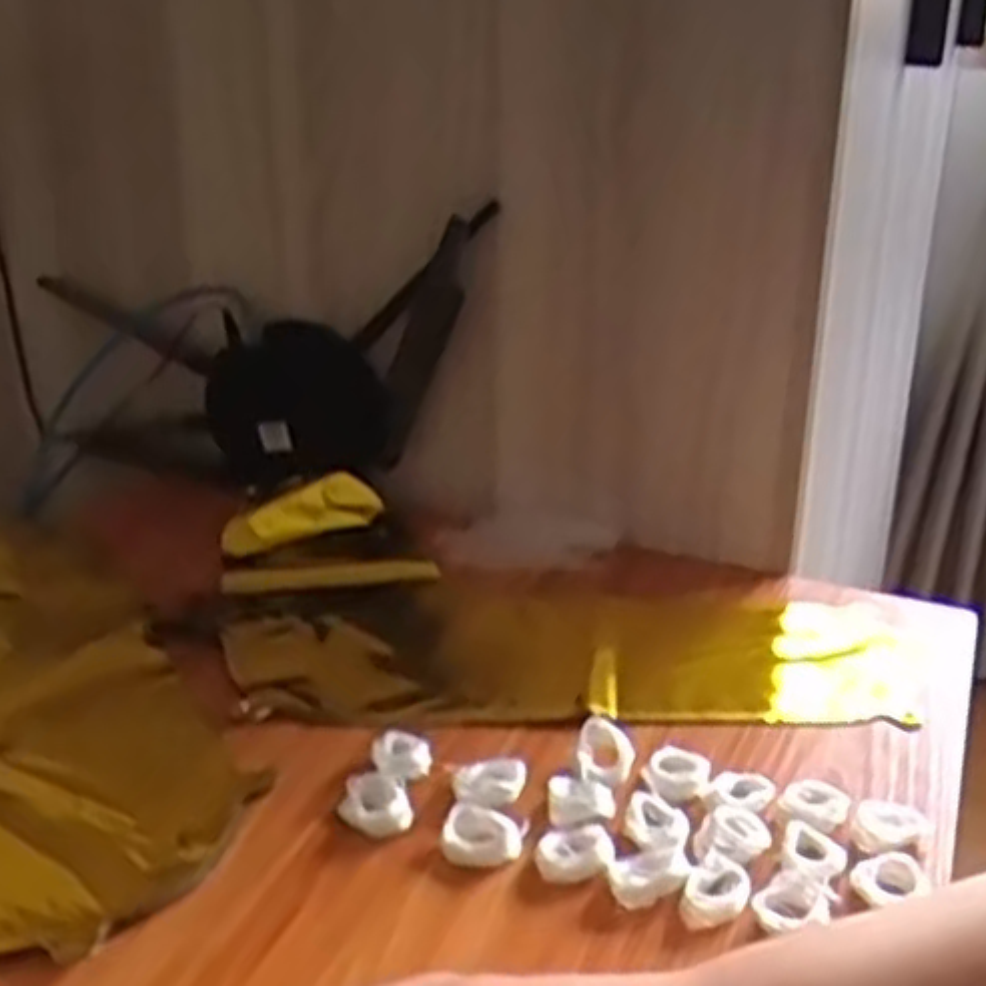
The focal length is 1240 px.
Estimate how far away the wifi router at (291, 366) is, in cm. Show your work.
Endpoints: (38, 286), (498, 207)
Actual span ≈ 29.8 cm
Apparent span = sqrt((498 - 38)^2 + (286 - 207)^2) = 467 px
Depth = focal length * actual span / apparent span = 1240 * 29.8 / 467 = 79.1 cm
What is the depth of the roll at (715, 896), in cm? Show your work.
Endpoints: (711, 851), (711, 929)
Actual span ≈ 3.1 cm
Apparent span = 929 - 851 = 78 px
Depth = focal length * actual span / apparent span = 1240 * 3.1 / 78 = 49.3 cm
